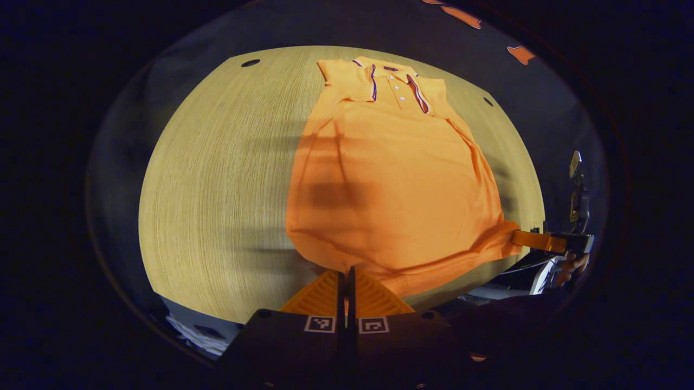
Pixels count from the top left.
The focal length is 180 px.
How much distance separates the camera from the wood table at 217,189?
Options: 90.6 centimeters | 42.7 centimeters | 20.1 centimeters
20.1 centimeters
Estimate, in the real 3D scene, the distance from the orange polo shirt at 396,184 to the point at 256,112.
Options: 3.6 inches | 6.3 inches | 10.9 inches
10.9 inches
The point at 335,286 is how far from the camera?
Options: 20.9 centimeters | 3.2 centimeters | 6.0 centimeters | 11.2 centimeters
11.2 centimeters
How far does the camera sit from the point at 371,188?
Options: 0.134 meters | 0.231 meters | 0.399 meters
0.231 meters
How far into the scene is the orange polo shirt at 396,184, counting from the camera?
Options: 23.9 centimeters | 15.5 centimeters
23.9 centimeters
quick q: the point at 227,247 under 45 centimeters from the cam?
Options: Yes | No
Yes
